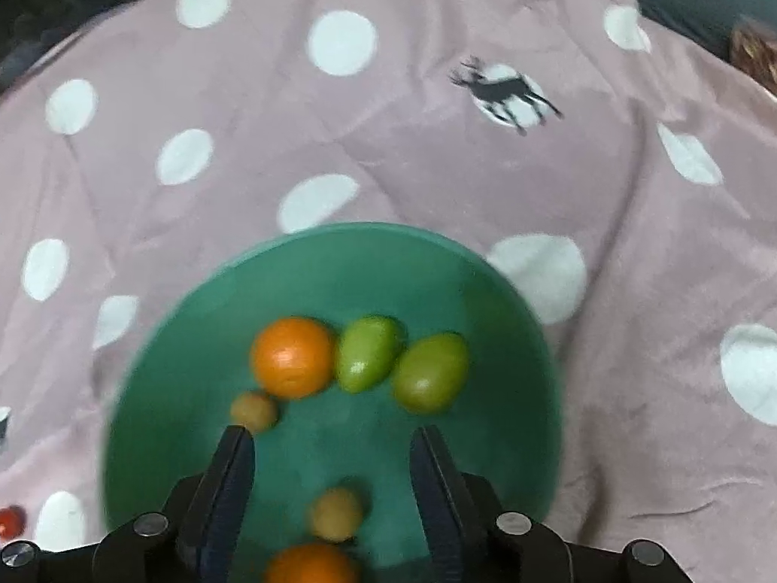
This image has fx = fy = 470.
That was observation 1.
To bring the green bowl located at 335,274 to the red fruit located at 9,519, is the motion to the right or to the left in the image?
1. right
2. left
2

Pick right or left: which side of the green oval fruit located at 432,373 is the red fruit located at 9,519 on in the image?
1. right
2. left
2

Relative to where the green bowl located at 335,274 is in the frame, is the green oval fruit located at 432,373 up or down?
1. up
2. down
2

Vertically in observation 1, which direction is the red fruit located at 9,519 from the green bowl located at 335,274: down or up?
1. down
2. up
1

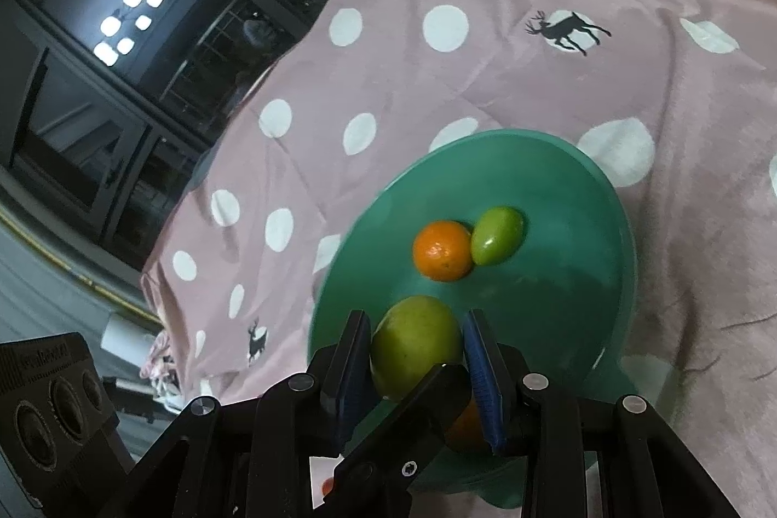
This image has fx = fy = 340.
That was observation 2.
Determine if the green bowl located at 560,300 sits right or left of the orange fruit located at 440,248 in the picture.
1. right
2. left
1

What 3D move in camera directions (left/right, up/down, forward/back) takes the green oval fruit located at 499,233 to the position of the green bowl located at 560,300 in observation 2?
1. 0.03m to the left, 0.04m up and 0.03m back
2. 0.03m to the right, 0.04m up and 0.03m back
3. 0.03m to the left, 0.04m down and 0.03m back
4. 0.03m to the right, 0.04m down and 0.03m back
4

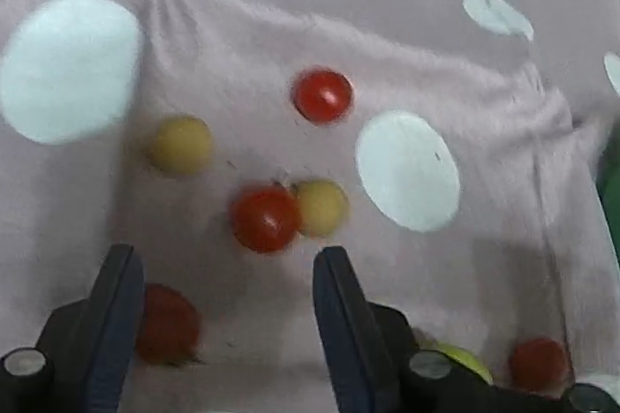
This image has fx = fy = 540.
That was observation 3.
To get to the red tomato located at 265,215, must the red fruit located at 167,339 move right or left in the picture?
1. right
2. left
1

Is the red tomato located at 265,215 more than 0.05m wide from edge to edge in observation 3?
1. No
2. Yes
1

